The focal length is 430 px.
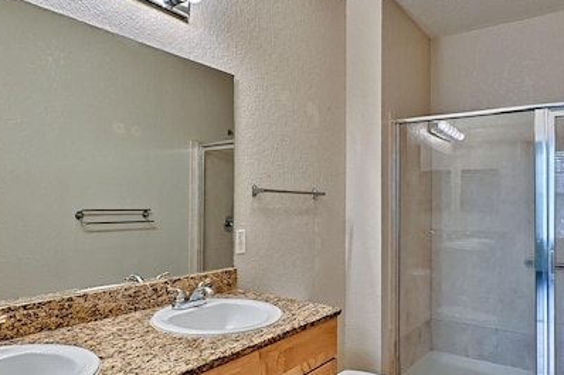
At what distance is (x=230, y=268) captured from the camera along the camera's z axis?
1889 millimetres

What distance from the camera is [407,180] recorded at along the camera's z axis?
9.77 ft

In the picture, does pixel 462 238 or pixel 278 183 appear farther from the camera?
pixel 462 238

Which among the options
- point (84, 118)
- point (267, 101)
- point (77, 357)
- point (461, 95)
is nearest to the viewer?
point (77, 357)

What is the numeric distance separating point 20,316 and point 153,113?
2.84 feet

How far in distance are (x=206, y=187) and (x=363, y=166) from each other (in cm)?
127

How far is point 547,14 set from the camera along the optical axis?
10.5 ft

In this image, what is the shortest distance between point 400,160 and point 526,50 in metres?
1.27

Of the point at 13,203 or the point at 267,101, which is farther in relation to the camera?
the point at 267,101

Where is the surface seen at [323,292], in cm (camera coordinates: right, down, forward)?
(24, 62, 251)

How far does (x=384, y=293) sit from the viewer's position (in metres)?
2.69

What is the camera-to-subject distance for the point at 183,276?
1688mm

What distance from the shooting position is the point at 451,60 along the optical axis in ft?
11.5

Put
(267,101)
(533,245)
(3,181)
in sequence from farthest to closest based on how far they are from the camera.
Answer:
(533,245), (267,101), (3,181)

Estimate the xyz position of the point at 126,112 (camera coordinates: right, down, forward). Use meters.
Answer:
(-0.57, -0.27, 1.57)

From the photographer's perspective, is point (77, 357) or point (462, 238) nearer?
point (77, 357)

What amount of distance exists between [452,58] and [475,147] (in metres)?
0.90

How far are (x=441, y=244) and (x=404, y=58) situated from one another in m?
1.31

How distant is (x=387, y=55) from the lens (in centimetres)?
284

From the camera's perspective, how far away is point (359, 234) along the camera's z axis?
273cm

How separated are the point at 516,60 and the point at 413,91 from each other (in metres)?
0.77

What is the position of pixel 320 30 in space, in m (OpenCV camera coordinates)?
(0.22, -0.90, 2.60)

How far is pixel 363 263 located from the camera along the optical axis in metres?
2.71
